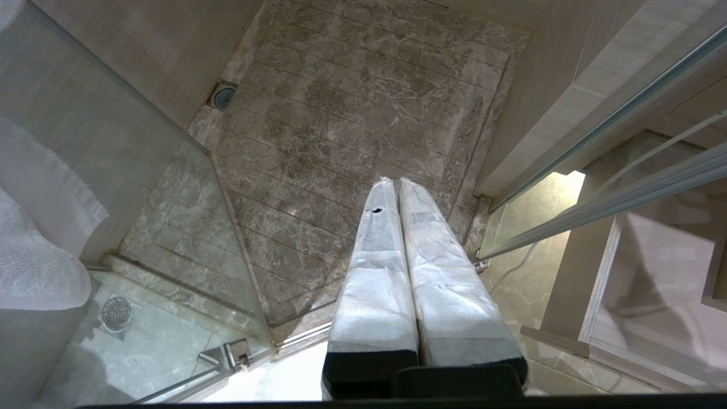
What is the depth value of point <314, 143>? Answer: About 1.061 metres.
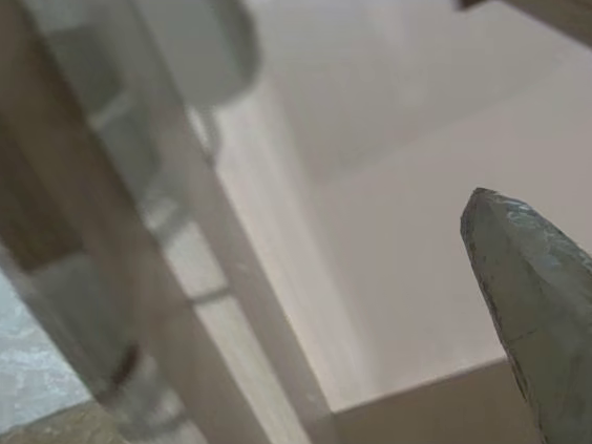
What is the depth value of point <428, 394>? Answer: About 0.496 metres.
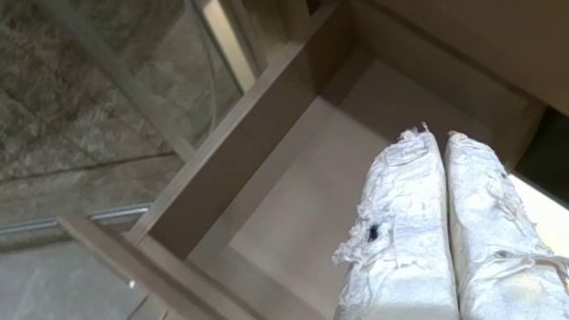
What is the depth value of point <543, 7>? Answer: About 0.480 metres.
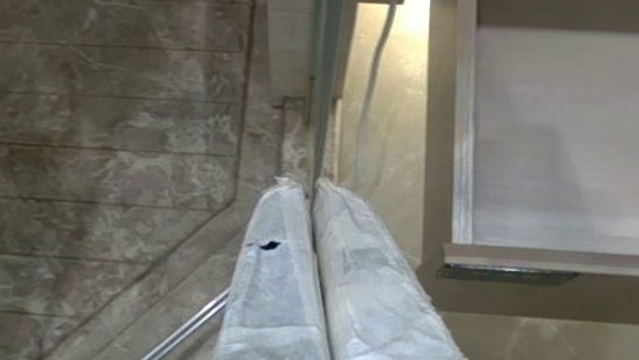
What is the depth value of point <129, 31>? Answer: About 1.105 metres.
